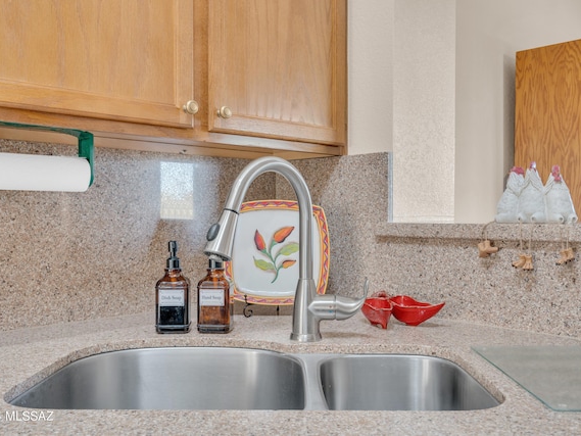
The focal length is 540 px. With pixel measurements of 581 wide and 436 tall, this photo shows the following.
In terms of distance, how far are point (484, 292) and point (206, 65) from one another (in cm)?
80

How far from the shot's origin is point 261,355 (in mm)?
1105

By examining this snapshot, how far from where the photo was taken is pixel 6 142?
119cm

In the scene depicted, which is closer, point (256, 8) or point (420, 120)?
point (256, 8)

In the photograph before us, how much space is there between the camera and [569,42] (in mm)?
1868

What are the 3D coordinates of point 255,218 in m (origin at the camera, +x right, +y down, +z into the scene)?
(-0.09, 0.00, 1.45)

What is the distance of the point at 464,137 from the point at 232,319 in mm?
1044

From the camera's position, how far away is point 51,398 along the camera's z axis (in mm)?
949

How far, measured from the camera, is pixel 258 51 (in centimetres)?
125

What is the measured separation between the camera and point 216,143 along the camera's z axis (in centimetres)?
123

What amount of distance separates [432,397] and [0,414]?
740 millimetres

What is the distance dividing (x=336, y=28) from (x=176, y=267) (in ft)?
2.47

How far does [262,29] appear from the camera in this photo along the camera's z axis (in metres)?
1.25

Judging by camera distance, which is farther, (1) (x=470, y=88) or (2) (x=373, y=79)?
(1) (x=470, y=88)

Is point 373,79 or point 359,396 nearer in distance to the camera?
point 359,396

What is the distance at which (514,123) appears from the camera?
1975mm

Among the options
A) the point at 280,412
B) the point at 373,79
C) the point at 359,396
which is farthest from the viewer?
the point at 373,79

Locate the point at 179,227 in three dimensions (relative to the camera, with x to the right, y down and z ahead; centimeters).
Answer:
(-31, 3, 149)

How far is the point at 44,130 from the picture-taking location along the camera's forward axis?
1.07 metres

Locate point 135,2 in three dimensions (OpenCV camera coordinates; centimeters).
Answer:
(-30, -42, 105)

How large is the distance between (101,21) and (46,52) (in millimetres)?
126

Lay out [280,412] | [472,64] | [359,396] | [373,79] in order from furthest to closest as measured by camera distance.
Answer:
1. [472,64]
2. [373,79]
3. [359,396]
4. [280,412]

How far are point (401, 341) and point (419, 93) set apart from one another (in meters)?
0.76
